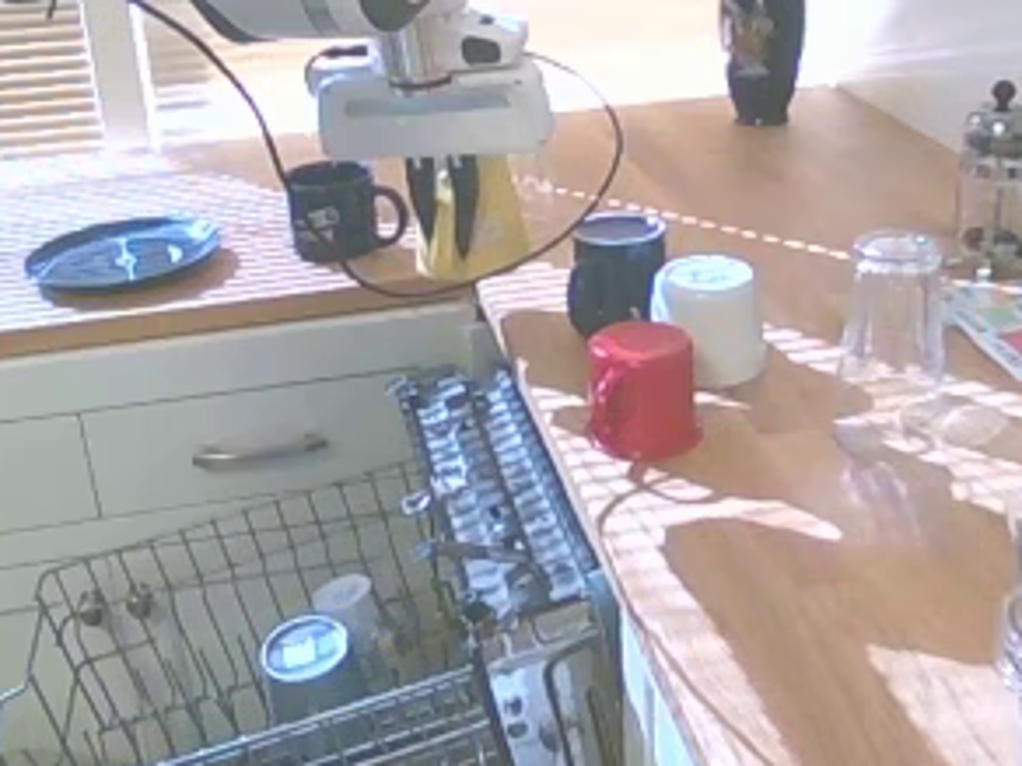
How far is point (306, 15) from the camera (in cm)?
99.5
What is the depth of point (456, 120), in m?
1.129
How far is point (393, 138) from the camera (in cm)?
114.9
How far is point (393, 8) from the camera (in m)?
0.985
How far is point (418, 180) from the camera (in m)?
1.172
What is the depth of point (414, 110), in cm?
113.3
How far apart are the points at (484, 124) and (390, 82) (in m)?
0.085
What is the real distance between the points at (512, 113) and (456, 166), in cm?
7.4
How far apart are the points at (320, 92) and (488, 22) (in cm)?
15.6
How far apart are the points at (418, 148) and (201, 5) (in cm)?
22.1
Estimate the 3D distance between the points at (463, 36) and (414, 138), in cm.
10.7
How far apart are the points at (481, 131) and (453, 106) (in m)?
0.030
